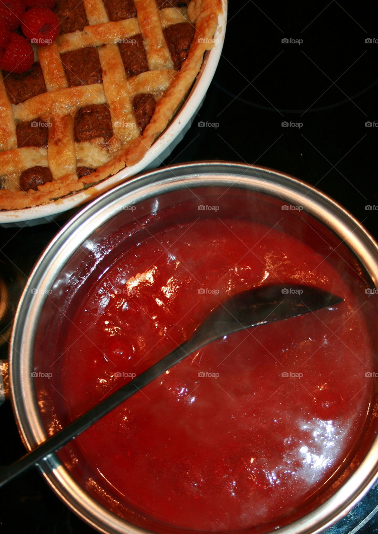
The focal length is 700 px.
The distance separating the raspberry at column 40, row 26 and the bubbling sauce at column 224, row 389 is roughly 22.4 centimeters.
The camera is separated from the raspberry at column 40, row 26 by 38.9 centimeters.
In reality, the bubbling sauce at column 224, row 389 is 15.0 centimeters wide.
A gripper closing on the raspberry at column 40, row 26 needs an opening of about 2.0 centimeters.
